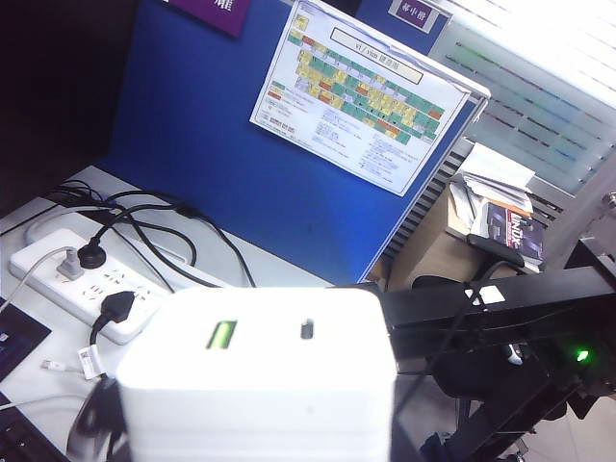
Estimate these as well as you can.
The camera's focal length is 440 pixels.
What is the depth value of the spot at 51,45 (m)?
I'd say 0.393 meters.
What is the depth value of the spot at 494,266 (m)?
I'd say 1.581 meters.
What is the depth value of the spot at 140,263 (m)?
I'd say 0.656 meters.
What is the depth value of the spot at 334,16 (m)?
I'd say 0.641 meters.
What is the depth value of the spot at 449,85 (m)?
I'd say 0.656 meters.
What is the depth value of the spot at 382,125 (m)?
I'd say 0.703 meters.
